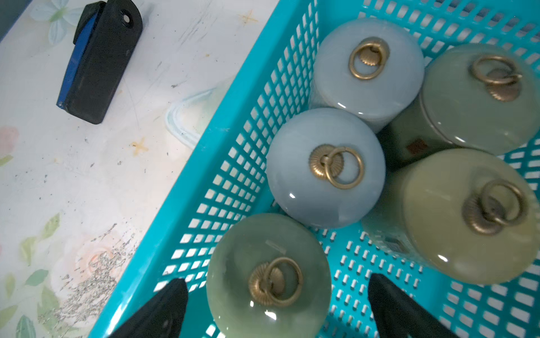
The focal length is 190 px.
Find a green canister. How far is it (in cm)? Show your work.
Pixel: (454, 215)
Endpoints: (437, 269), (482, 151)
Size in pixels = sqrt((482 - 437)^2 + (269 - 151)^2) = 126 px
Real size ≈ 7.7 cm
Depth = focal length * real size / size in pixels = 190 * 7.7 / 126 = 11.6 cm
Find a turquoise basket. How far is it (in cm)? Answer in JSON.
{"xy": [220, 191], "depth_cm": 14.2}
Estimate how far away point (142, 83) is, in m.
0.260
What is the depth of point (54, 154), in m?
0.246
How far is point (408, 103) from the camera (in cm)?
13.4
